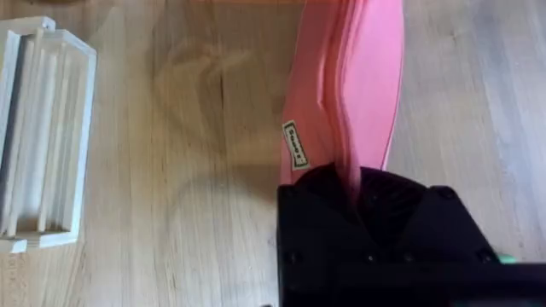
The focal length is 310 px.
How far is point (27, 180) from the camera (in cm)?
26.2
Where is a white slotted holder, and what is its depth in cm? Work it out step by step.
Pixel: (43, 136)
Edges: (48, 18), (48, 246)
Size in pixels = 246 - 18 = 228 px
True size ≈ 18.6 cm
Distance from the camera = focal length * true size / size in pixels = 310 * 18.6 / 228 = 25.3 cm
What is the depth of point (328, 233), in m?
0.12
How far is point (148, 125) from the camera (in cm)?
29.2
